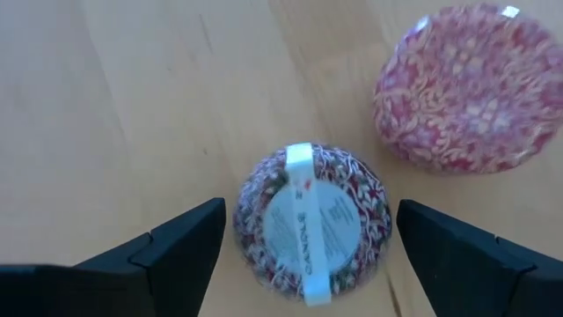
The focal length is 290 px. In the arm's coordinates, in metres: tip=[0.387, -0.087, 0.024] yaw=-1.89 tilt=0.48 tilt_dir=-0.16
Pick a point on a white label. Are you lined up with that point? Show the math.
White label: at (313, 219)
Going straight down, the gripper lands at: (310, 211)
Offset right in the image ≈ 0.002 m
Offset up in the image ≈ -0.002 m
Image right, in the arm's axes = (cos(yaw), sin(yaw)) = (cos(-1.89), sin(-1.89)) = (-0.314, -0.949)
Image up, in the arm's axes = (-sin(yaw), cos(yaw)) = (0.949, -0.314)
Move = offset right × image right + offset up × image up = 0.002 × (-0.314, -0.949) + (-0.002) × (0.949, -0.314) = (-0.003, -0.001) m
Goal = tip + move = (0.387, -0.087) + (-0.003, -0.001) = (0.384, -0.088) m
Distance to move = √((-0.003)² + (-0.001)²) = 0.003 m
Lined up (within 0.02 m)? 0.003 < 0.02, so yes
